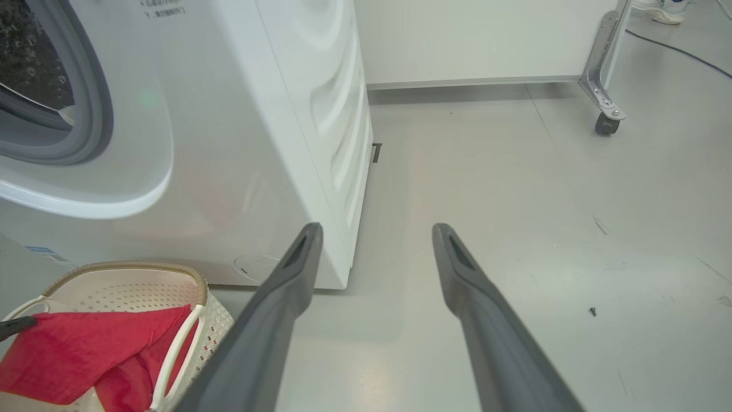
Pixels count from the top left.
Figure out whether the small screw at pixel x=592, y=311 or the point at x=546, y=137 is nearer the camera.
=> It looks like the small screw at pixel x=592, y=311 is nearer.
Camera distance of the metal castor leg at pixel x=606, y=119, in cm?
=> About 68cm from the camera.
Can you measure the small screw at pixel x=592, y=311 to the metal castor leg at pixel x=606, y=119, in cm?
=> Straight line: 53cm.
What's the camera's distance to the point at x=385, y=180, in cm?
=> Close to 72cm.
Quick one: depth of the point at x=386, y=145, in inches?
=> About 32in from the camera.
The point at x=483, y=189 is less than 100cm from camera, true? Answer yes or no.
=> Yes
